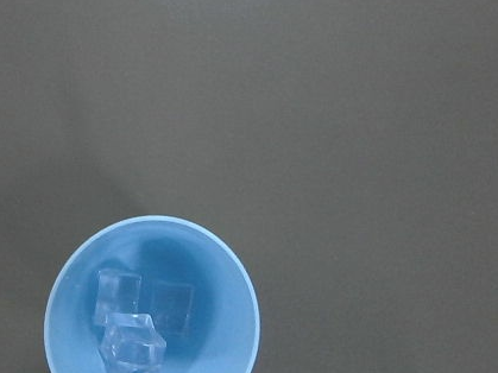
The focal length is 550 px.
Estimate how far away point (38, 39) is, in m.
0.294
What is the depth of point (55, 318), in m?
0.201
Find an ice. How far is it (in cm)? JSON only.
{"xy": [132, 348], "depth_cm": 26.0}
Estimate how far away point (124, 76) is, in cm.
29.5
